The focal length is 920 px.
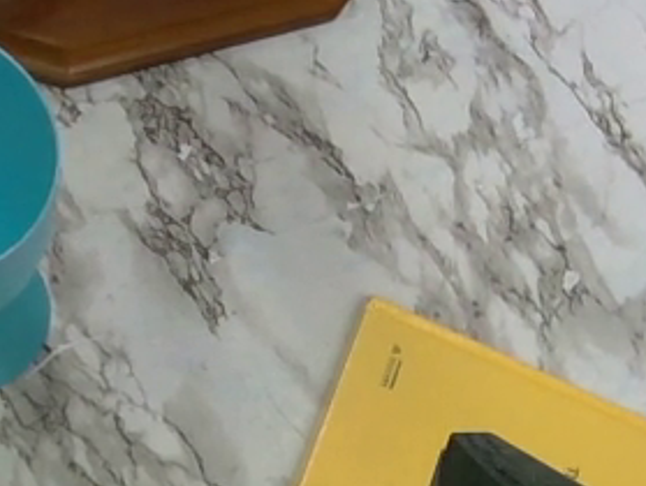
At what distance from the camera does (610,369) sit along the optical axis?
0.469 metres

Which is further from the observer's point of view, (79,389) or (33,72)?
(33,72)

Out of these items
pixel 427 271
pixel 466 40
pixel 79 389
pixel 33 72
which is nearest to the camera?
pixel 79 389

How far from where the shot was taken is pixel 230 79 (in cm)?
46.7

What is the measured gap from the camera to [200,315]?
1.379ft

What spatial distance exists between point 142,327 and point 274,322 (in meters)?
0.062

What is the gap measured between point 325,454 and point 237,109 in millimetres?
177

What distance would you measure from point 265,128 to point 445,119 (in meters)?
0.097

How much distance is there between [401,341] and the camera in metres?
0.428

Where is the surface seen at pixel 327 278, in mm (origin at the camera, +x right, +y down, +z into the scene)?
(2, 18, 444)

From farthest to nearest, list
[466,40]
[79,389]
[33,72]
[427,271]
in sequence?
1. [466,40]
2. [427,271]
3. [33,72]
4. [79,389]

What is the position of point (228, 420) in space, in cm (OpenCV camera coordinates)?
(-4.3, 8.0, 40.7)

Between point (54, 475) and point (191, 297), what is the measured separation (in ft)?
0.337

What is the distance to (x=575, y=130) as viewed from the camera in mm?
513

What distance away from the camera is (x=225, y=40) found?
1.533ft

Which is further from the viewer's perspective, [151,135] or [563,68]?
[563,68]

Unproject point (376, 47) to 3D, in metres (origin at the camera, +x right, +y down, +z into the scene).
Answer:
(0.027, -0.102, 0.497)

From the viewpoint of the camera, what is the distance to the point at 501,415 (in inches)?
16.85

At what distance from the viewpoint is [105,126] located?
1.446 feet

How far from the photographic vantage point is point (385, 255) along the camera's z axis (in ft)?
1.499

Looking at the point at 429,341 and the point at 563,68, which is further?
the point at 563,68

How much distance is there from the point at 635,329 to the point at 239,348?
0.206 m

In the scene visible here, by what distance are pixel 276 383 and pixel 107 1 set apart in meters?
0.203
